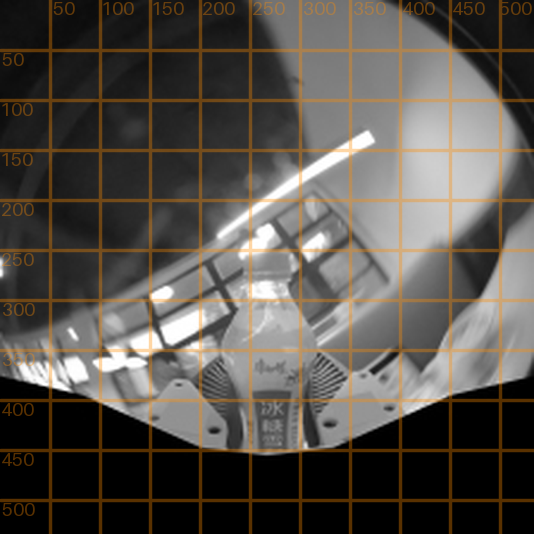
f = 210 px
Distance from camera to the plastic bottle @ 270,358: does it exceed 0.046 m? Yes.
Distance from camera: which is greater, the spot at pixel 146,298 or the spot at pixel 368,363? The spot at pixel 146,298.
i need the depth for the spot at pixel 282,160 Roughly 2.78 m.
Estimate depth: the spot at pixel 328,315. Roughly 3.03 m.
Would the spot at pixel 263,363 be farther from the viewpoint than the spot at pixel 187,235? No.
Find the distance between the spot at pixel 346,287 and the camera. Roughly 3.13 m.
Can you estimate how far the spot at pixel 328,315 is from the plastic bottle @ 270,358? Roughly 3.16 m.
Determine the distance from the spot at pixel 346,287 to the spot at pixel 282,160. Roughly 2.17 m.
